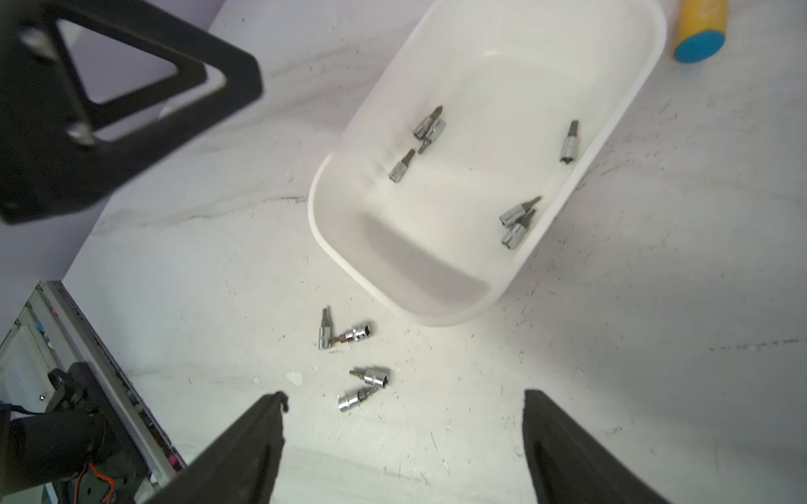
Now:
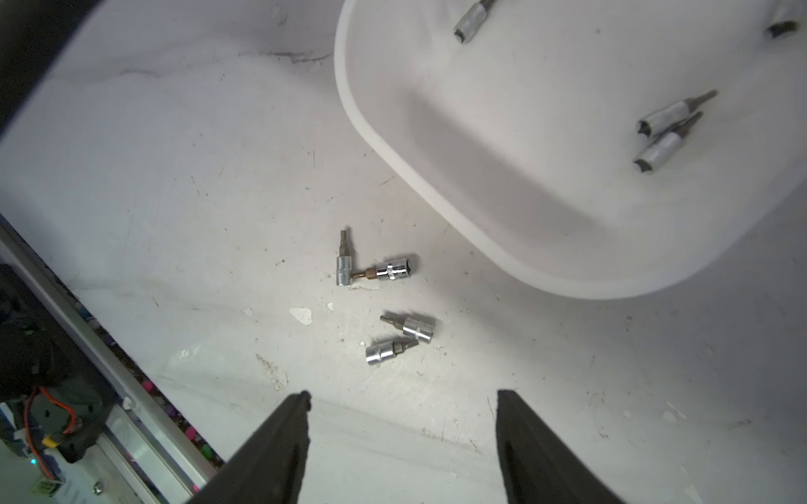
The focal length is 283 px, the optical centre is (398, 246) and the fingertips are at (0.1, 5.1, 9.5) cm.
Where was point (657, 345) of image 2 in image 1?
[543, 370]
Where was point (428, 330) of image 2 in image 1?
[382, 377]
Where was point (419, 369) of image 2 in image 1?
[379, 413]
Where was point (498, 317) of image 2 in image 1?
[432, 362]
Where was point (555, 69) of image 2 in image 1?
[450, 193]
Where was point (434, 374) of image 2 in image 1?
[390, 416]
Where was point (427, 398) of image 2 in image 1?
[386, 439]
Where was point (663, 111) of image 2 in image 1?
[509, 211]
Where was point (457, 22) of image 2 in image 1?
[389, 172]
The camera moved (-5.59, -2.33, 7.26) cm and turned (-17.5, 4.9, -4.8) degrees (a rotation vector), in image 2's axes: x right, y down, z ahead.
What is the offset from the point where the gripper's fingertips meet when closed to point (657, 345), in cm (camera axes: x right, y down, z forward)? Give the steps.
In image 1: (543, 370)
Lens distortion: small
Corrected for the turn = (543, 370) rotated by (17.5, -4.9, 4.8) degrees = (497, 283)
Disparity in x = 497 − 657 = -160 px
Pixels from centre = 497 − 398 = 99 px
Depth = (focal length × move right − pixels from centre × move ahead) ÷ disparity = (283 × (-5.59) − 99 × 7.26) ÷ (-160) = (-1581.97 − 718.74) ÷ (-160) = -2300.71 ÷ (-160) = 14.4 cm
Right of the camera ≈ 13.2 cm
Down from the camera ≈ 4.7 cm
Offset = (right, down, depth) − fingertips = (13.2, 4.7, 14.4) − (0.1, 5.1, 9.5) = (13.1, -0.4, 4.9) cm
Would the fingertips close on that exact spot? no
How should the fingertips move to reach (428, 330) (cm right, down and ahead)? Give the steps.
In image 1: (382, 377)
Lens distortion: small
Corrected for the turn = (382, 377) rotated by (17.5, -4.9, 4.8) degrees = (353, 281)
Disparity in x = 353 − 428 = -75 px
Pixels from centre = 353 − 398 = -45 px
Depth = (focal length × move right − pixels from centre × move ahead) ÷ disparity = (283 × (-5.59) − (-45) × 7.26) ÷ (-75) = (-1581.97 − (-326.7)) ÷ (-75) = -1255.27 ÷ (-75) = 16.7 cm
Right of the camera ≈ 1.7 cm
Down from the camera ≈ 4.6 cm
Offset = (right, down, depth) − fingertips = (1.7, 4.6, 16.7) − (0.1, 5.1, 9.5) = (1.6, -0.5, 7.2) cm
Would the fingertips close on that exact spot? no
